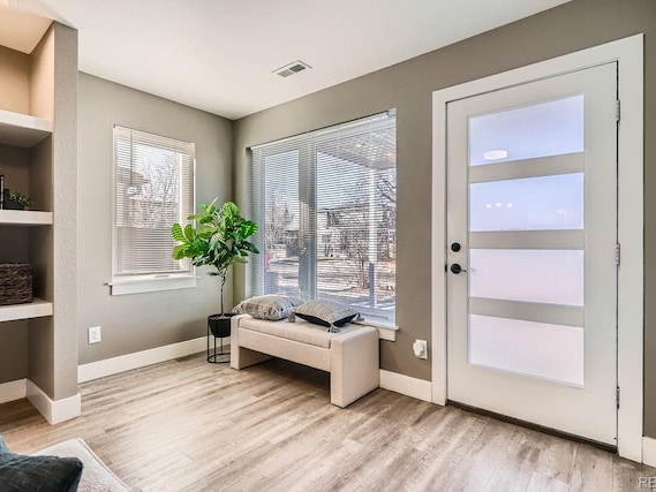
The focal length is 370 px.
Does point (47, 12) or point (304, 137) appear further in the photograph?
point (304, 137)

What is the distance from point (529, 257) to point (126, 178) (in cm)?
332

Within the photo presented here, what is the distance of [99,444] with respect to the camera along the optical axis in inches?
83.8

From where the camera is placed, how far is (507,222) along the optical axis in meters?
2.30

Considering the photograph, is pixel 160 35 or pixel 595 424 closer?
pixel 595 424

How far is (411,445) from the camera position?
206 centimetres

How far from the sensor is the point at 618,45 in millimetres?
1904

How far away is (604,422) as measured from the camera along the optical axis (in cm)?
195

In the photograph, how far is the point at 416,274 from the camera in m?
2.70

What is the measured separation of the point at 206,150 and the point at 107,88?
100 centimetres

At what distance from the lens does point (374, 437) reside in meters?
2.15

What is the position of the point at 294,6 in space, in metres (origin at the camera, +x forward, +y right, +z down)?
(2.17, -0.19, -1.40)

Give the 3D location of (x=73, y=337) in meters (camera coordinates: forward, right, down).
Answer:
(2.50, -1.67, 0.60)

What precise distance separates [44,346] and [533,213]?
329cm

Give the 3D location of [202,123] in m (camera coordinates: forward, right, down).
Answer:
(3.92, -1.30, -1.28)

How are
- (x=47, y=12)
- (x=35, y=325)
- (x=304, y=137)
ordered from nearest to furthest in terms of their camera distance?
(x=47, y=12), (x=35, y=325), (x=304, y=137)

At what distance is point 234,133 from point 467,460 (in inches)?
149

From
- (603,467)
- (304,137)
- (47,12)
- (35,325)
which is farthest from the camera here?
(304,137)

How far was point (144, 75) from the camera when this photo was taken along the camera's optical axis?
312cm

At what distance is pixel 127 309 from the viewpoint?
133 inches

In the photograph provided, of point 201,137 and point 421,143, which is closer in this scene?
point 421,143

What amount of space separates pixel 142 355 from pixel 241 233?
4.64 ft

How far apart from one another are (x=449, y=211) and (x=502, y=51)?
106 centimetres
